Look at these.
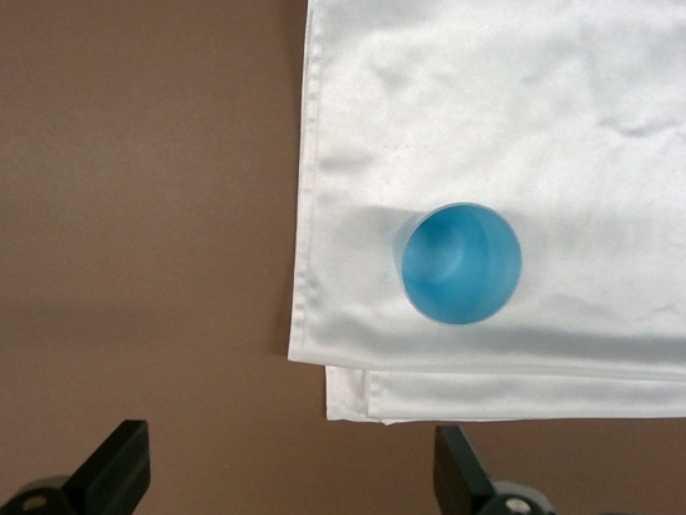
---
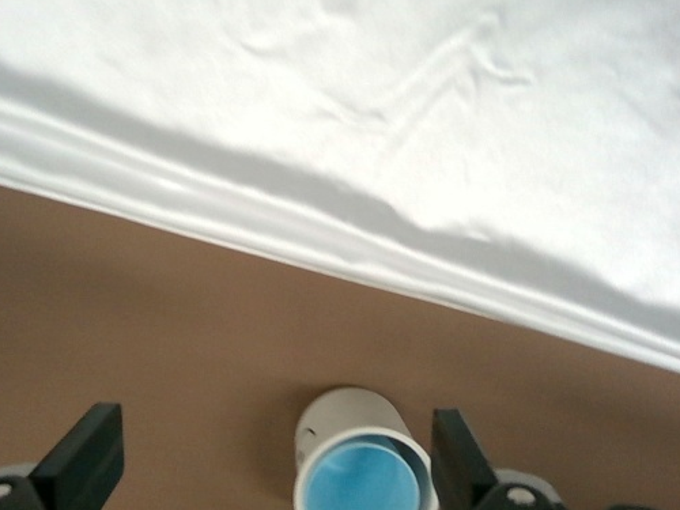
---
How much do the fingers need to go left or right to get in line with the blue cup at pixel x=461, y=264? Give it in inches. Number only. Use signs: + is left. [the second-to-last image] -4.6
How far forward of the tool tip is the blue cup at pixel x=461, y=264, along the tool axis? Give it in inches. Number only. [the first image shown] 8.4
